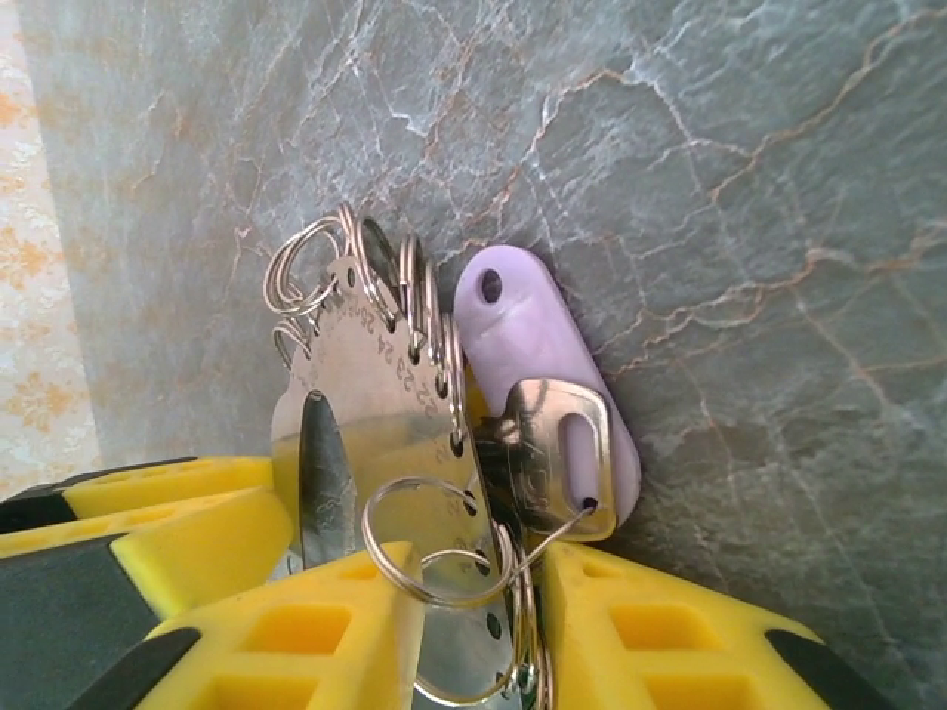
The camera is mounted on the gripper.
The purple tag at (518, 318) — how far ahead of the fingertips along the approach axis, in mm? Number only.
17

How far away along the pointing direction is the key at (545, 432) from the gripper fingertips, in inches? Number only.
0.2

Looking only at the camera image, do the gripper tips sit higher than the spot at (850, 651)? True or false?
True

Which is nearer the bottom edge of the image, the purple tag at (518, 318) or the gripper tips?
The gripper tips

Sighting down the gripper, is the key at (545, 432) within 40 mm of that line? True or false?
True

